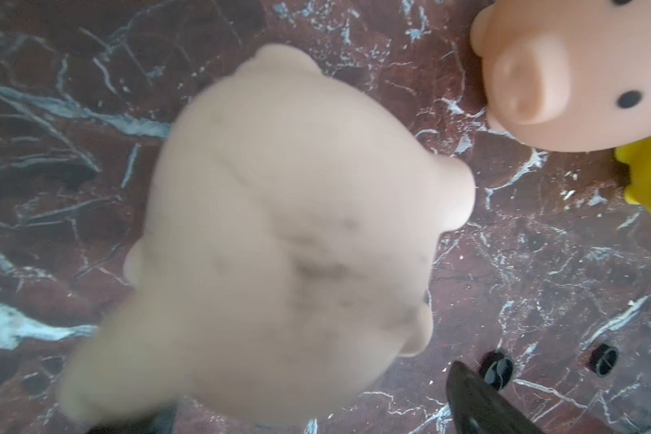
What distance along the pointing axis separates the jaws from the peach rounded plastic piggy bank @ 588,49?
[A] 12.7cm
[B] 6.5cm
[C] 3.3cm
[D] 24.7cm
[B]
What lateral and vertical jog brings the TCP onto the line toward the peach rounded plastic piggy bank @ 588,49?
[A] left by 11.2cm, up by 9.7cm
[B] left by 11.2cm, down by 9.7cm
[C] right by 11.2cm, up by 9.7cm
[D] right by 11.2cm, down by 9.7cm
[C]
